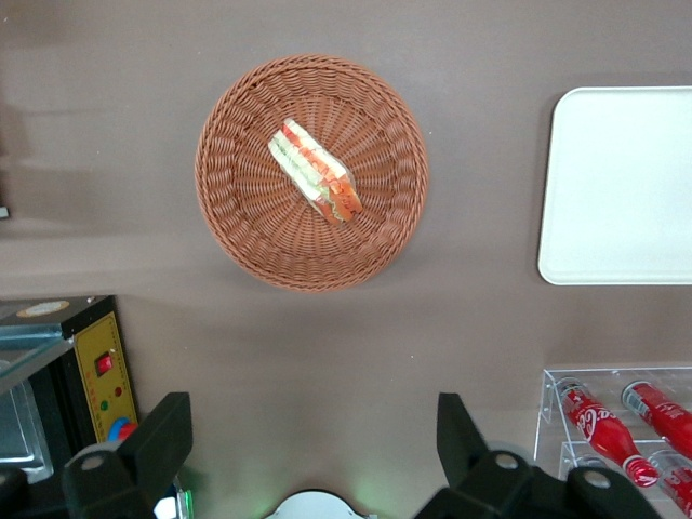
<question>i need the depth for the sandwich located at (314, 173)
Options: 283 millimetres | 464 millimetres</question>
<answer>464 millimetres</answer>
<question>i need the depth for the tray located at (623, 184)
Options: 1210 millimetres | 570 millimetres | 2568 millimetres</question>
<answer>570 millimetres</answer>
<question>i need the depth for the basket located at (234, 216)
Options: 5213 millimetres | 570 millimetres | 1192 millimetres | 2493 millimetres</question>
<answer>570 millimetres</answer>
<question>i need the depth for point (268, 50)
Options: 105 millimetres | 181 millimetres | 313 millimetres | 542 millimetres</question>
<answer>542 millimetres</answer>
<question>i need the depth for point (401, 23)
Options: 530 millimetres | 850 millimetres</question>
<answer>530 millimetres</answer>
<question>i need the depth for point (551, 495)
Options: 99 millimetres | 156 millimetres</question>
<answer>99 millimetres</answer>
